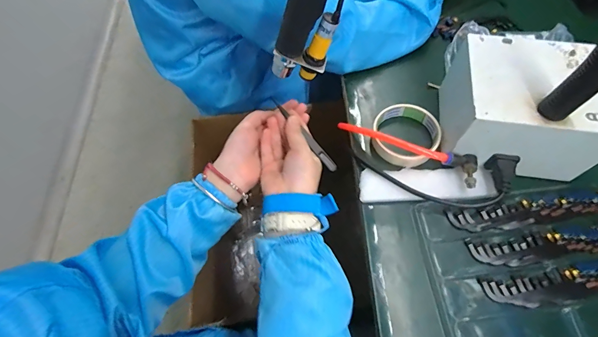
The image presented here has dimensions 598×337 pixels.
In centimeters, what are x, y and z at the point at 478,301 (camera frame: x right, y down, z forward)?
(19.2, 14.2, 35.9)

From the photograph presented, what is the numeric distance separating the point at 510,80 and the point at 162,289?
1.438ft

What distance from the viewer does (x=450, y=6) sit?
568 mm

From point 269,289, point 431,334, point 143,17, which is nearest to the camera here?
point 269,289

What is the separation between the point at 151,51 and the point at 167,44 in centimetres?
4.7

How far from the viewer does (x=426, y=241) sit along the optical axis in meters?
0.387

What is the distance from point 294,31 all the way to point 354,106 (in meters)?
0.221

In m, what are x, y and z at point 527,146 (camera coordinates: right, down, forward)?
(0.255, -0.024, 0.375)

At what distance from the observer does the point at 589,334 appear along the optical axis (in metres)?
0.339

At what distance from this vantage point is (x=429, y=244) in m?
0.385

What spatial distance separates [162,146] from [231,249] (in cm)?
95.3

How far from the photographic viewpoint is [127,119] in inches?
58.60

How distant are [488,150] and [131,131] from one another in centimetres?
144.7

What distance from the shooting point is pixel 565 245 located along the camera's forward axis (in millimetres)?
379

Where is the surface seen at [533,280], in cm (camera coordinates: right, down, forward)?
(25.3, 12.0, 36.2)

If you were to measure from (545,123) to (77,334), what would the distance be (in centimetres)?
47.7

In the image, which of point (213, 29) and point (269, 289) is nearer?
point (269, 289)

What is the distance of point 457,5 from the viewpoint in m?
0.570

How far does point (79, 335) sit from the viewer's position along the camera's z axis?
0.934 ft

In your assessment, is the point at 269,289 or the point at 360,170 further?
the point at 360,170

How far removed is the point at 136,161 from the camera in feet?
4.947

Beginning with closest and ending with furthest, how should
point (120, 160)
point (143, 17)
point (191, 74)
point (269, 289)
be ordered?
1. point (269, 289)
2. point (143, 17)
3. point (191, 74)
4. point (120, 160)

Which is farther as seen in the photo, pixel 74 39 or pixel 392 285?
pixel 74 39
